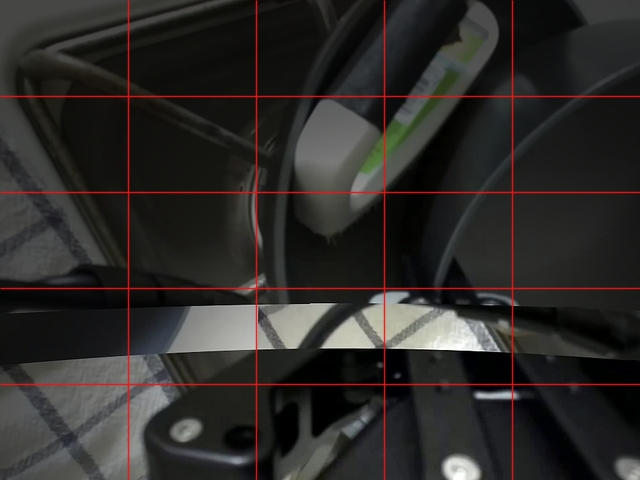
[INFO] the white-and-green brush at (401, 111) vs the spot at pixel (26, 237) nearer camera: the white-and-green brush at (401, 111)
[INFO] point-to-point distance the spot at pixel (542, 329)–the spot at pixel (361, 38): 8.6cm
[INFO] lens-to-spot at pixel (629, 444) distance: 7.1cm
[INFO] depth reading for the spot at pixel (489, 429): 7.8cm
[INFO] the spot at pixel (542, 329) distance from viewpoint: 11.9cm
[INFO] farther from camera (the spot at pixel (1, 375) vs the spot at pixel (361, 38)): the spot at pixel (1, 375)
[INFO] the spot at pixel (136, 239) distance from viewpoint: 20.4cm
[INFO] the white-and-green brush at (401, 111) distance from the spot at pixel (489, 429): 9.1cm
